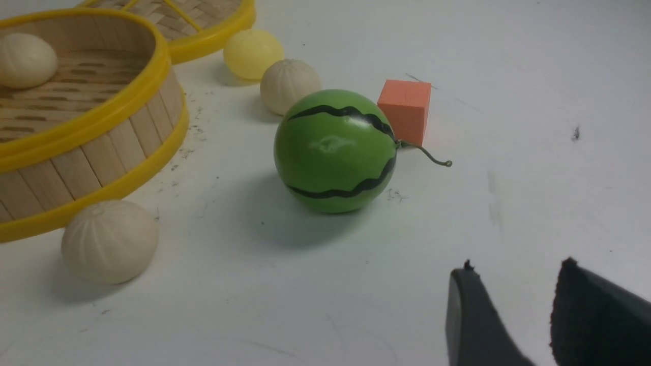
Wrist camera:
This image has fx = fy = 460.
Report the depth value at the green ball at (x=335, y=150). Roughly is fine.
The green ball at (x=335, y=150) appears at a camera distance of 247mm.
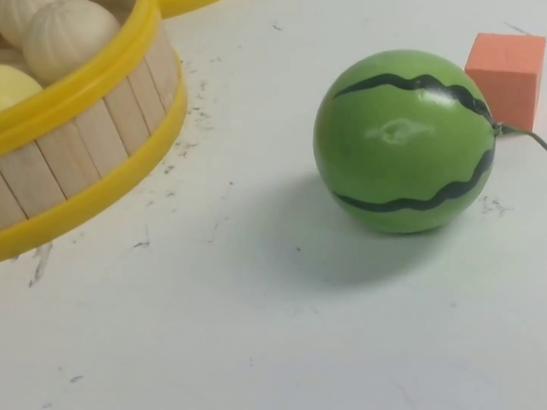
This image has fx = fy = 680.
Report the depth value at point (x=276, y=28). Roughly is fine.
Point (x=276, y=28) appears at a camera distance of 445mm.
